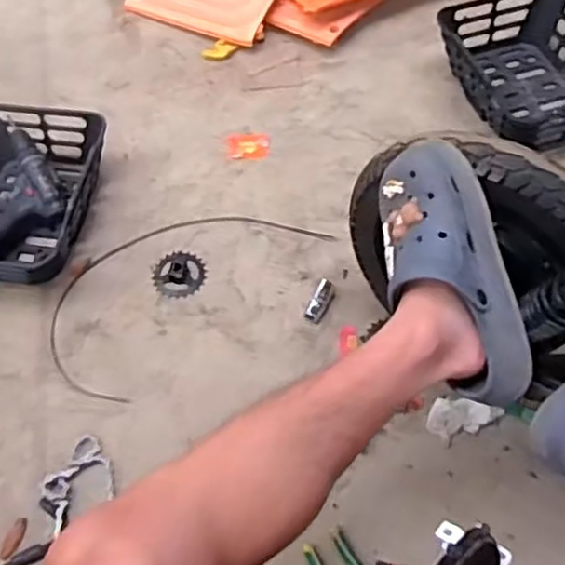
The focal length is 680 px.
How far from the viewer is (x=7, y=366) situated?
1038mm

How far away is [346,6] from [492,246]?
824 mm

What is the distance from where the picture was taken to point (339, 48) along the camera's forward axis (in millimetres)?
1392

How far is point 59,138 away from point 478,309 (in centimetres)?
83.7

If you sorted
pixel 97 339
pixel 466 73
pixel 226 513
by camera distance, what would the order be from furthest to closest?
pixel 466 73
pixel 97 339
pixel 226 513

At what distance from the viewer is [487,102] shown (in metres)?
1.214

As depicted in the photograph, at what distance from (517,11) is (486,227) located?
82.1 centimetres

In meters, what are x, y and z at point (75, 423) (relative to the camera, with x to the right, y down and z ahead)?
(-0.297, 0.201, 0.976)

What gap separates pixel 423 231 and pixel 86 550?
0.426 m

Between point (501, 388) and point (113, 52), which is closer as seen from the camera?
point (501, 388)

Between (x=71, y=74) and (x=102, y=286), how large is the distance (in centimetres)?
55.2

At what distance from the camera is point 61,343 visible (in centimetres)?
104.7

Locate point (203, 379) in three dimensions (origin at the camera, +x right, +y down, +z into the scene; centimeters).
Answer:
(-11.8, 14.1, 101.4)

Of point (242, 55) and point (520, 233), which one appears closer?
point (520, 233)

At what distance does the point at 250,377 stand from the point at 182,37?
0.789 meters

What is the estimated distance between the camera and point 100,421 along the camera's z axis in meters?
0.978

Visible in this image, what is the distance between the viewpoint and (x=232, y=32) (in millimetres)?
1382

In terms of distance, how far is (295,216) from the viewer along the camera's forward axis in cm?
117.0

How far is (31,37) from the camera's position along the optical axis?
1.420 metres

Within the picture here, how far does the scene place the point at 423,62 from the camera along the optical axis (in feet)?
4.514

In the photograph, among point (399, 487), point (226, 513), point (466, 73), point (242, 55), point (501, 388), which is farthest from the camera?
point (242, 55)

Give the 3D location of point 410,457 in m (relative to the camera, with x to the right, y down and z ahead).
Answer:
(0.171, 0.234, 0.952)

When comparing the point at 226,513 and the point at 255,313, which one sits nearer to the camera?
the point at 226,513
